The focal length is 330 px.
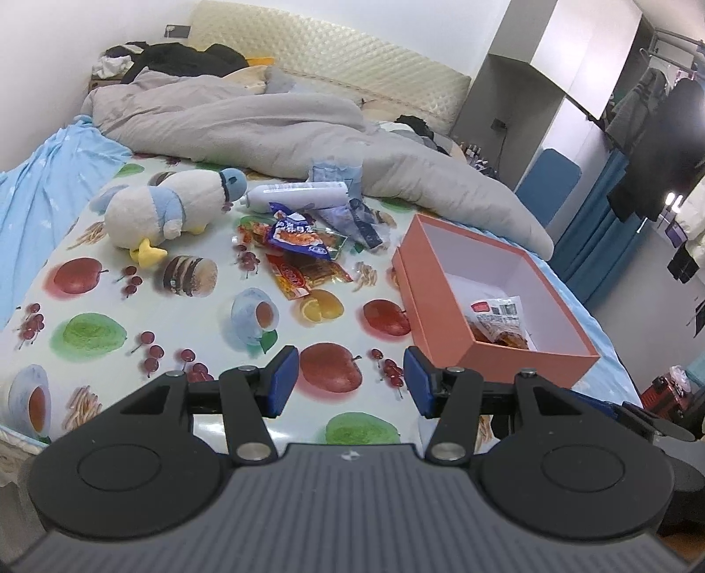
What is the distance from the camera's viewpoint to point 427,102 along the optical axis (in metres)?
1.90

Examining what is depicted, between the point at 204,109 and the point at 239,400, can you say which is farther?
the point at 204,109

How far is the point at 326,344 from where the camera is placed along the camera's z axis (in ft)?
1.50

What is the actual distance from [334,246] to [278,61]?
62.77 inches

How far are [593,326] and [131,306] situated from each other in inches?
44.16

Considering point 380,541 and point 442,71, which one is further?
point 442,71

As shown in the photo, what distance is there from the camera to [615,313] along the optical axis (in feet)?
6.23

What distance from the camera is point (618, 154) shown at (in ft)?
5.66

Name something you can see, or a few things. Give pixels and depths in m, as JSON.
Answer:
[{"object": "grey blanket", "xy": [247, 119], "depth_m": 0.747}, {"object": "fruit-print sheet", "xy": [110, 309], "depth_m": 0.350}, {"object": "white tube", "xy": [295, 196], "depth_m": 0.658}, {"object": "plush penguin", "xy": [172, 212], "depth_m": 0.432}]

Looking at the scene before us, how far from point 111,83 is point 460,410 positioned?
194.3 centimetres

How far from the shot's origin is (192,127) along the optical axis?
0.68m

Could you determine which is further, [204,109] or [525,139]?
[525,139]

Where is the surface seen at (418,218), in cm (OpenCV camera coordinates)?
(12.9, -11.2, 63.8)

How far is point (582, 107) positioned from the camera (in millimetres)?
1565

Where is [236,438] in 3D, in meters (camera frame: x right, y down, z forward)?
(-0.026, 0.036, 0.063)

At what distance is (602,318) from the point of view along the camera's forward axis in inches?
78.90

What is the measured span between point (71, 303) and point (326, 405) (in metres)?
0.37

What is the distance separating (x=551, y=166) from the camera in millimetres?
1670
